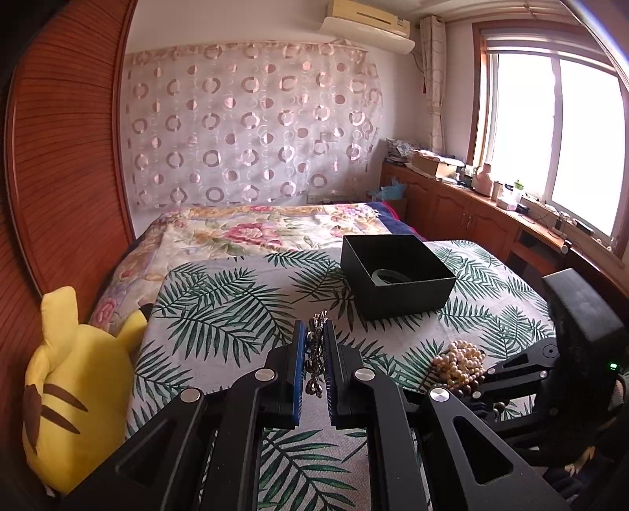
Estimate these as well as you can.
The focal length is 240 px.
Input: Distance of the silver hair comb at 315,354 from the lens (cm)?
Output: 11.3
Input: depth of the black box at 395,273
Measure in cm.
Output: 36.4
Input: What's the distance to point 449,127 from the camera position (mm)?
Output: 1713
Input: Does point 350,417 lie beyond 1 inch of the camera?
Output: yes
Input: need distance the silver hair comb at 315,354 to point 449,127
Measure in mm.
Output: 2441
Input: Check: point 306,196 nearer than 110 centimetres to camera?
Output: no
